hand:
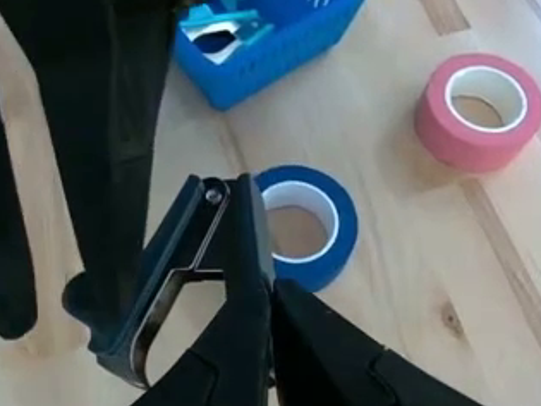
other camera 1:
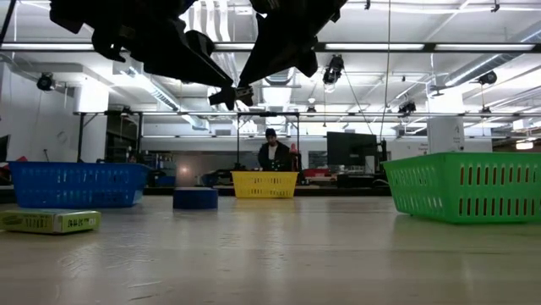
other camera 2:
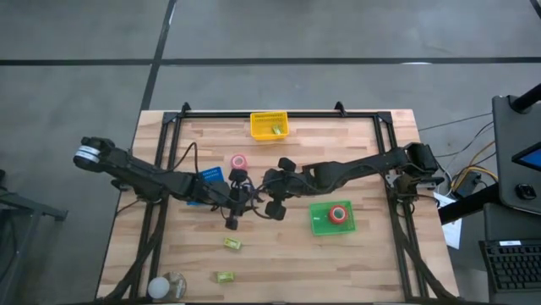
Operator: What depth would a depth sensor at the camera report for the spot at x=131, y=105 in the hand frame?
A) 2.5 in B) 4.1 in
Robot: B
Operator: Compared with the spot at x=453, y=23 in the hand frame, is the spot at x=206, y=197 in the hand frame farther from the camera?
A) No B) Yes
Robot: A
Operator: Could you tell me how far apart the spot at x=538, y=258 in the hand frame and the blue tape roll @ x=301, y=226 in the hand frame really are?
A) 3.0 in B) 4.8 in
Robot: B
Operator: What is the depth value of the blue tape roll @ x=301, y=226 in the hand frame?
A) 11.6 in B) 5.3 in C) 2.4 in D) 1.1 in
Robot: A
